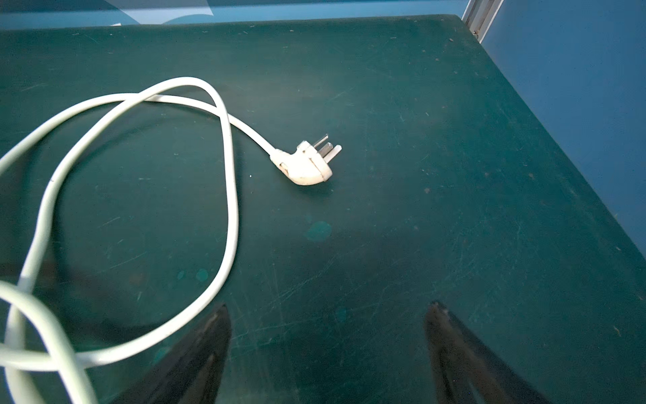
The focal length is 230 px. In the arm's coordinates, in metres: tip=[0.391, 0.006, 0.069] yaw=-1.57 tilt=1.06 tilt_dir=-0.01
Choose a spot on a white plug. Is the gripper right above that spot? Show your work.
White plug: at (303, 166)
Spot straight below the gripper: (323, 330)
Error right in the image ≈ -0.017 m
Error up in the image ≈ 0.102 m
Image right, in the arm's axes = (cos(yaw), sin(yaw)) = (cos(-1.57), sin(-1.57)) = (0.001, -1.000)
Image up, in the arm's axes = (-sin(yaw), cos(yaw)) = (1.000, 0.001)
Move = error right × image right + error up × image up = -0.017 × (0.001, -1.000) + 0.102 × (1.000, 0.001) = (0.102, 0.017) m
Goal = tip + move = (0.391, 0.006) + (0.102, 0.017) = (0.493, 0.023) m
Distance to move = √(0.102² + 0.017²) = 0.103 m
Lined up (within 0.02 m)? 0.103 ≥ 0.02, so no
